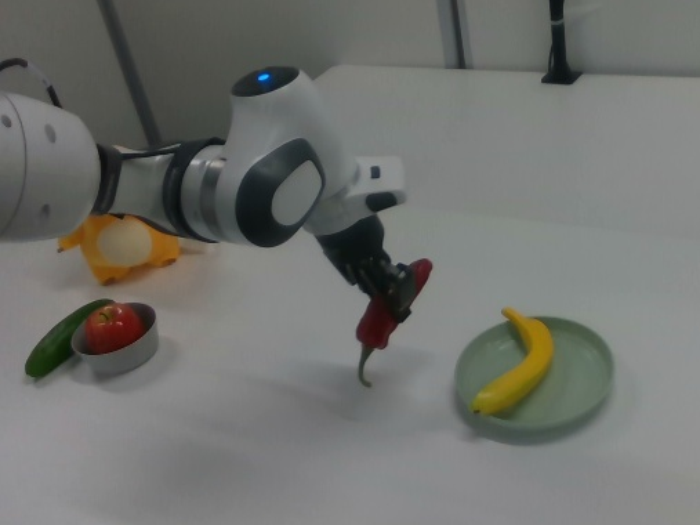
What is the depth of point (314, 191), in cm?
81.6
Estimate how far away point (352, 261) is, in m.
0.94
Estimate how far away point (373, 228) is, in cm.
93.3
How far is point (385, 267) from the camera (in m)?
0.95
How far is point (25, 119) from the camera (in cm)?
57.9
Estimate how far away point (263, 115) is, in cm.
79.0
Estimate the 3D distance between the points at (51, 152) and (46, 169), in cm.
1.3
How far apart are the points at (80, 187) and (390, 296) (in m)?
0.45
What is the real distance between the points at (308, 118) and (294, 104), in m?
0.02
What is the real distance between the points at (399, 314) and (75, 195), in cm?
48.2
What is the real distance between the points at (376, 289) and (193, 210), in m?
0.26
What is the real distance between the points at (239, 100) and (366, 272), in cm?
26.1
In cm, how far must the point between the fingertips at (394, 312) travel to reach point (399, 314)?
3.1
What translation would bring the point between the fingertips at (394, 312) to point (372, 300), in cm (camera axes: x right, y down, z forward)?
-2.7, -1.6, -0.8
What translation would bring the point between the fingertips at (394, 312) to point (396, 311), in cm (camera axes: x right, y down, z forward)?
0.5, -0.4, -3.4
